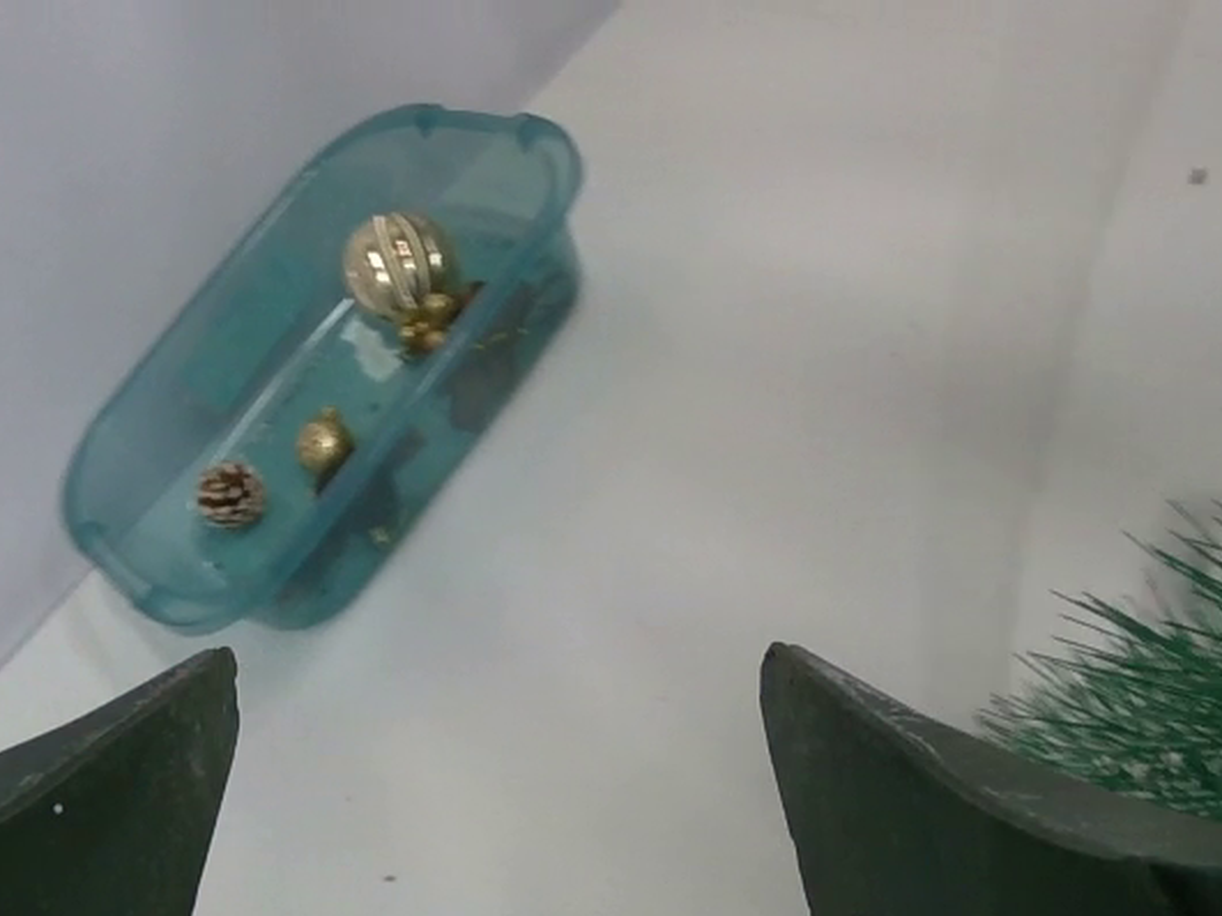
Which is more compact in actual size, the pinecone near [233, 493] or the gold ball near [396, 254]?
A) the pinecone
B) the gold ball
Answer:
A)
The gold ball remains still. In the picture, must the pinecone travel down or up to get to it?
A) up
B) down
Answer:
A)
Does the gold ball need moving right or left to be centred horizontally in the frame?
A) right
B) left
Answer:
A)
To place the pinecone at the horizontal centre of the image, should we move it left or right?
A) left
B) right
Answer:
B)
